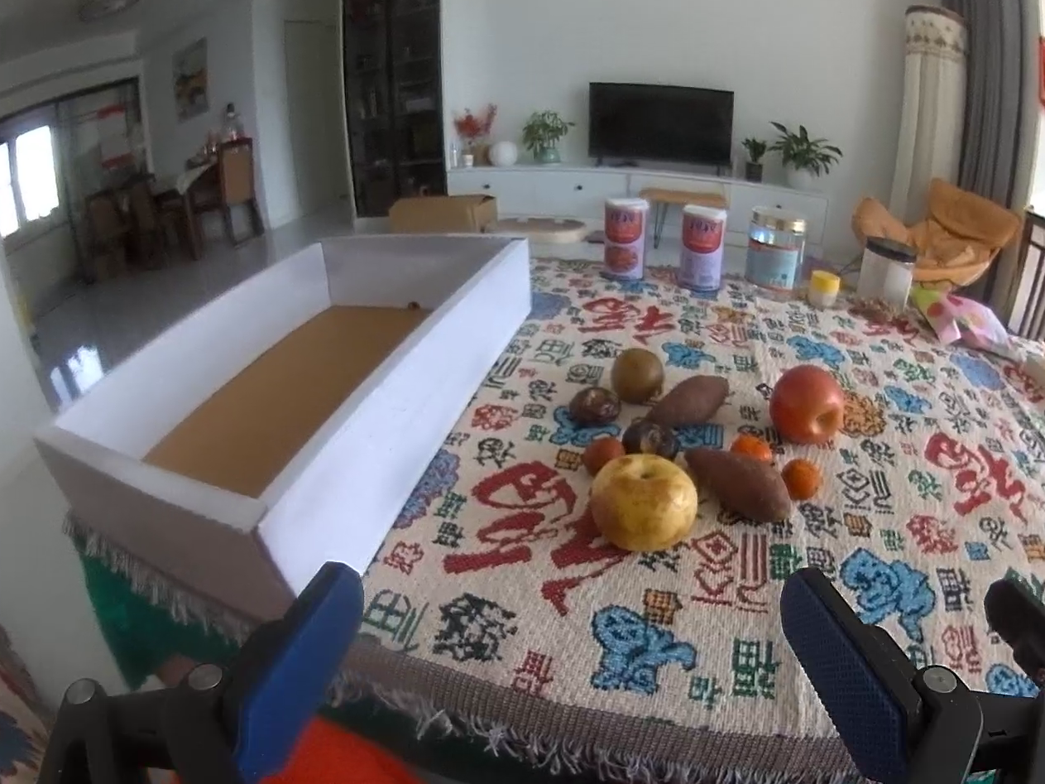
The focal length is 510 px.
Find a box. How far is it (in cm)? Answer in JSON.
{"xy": [416, 213], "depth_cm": 288.2}
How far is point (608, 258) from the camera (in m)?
0.737
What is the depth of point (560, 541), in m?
0.330
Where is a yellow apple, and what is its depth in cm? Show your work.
Position in the image: (646, 501)
Edge pixels: (591, 502), (697, 502)
Size in the image = 697 - 591 = 106 px
Real size: about 6.5 cm
Distance from the camera = focal length * real size / size in the image = 510 * 6.5 / 106 = 31.3 cm
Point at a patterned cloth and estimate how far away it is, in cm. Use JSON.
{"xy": [508, 617], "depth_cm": 28.0}
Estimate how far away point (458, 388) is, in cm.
43.7
